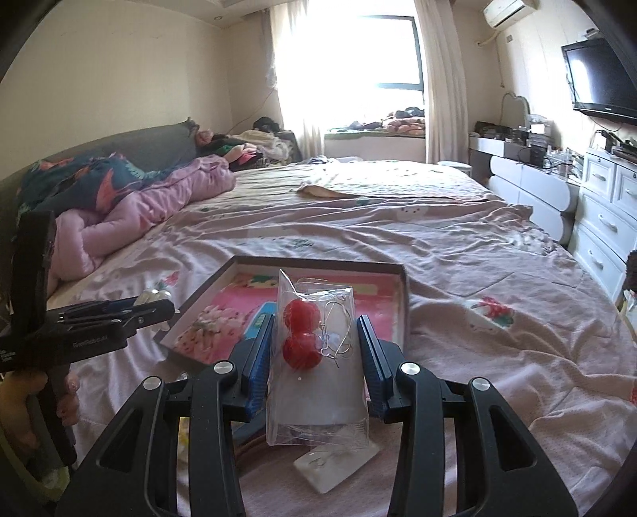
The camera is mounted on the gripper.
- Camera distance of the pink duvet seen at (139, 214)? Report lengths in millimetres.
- Somewhere near 748 mm.
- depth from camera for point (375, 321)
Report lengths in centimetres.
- Estimated at 30.9 cm.
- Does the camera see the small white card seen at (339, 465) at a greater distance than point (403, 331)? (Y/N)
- N
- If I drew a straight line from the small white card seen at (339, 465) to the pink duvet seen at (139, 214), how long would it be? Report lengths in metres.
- Straight line: 0.982 m.
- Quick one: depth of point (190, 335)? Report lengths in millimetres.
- Around 284 mm.
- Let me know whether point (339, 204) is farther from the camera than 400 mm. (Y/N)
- Y
